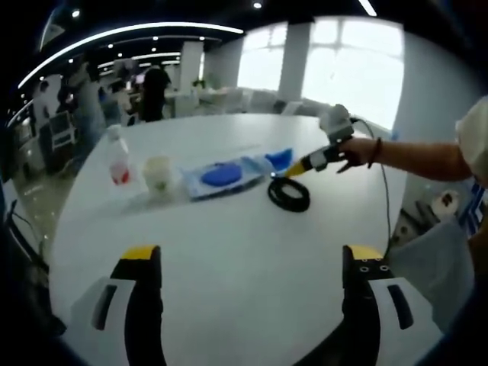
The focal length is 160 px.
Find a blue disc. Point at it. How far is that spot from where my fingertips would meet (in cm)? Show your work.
Where the fingertips would meet: at (247, 241), depth: about 12.4 cm
Blue disc: at (226, 174), depth: about 41.0 cm
Forward = object depth - fingertip depth = 41.0 - 12.4 = 28.6 cm
Right of the fingertips: about -6.0 cm
Down from the fingertips: about -6.0 cm
Distance = sqrt(forward^2 + right^2 + down^2) = sqrt(28.6^2 + (-6.0)^2 + (-6.0)^2) = 29.8 cm
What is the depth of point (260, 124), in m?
0.951
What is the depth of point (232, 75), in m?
4.154
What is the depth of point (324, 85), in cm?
216.9
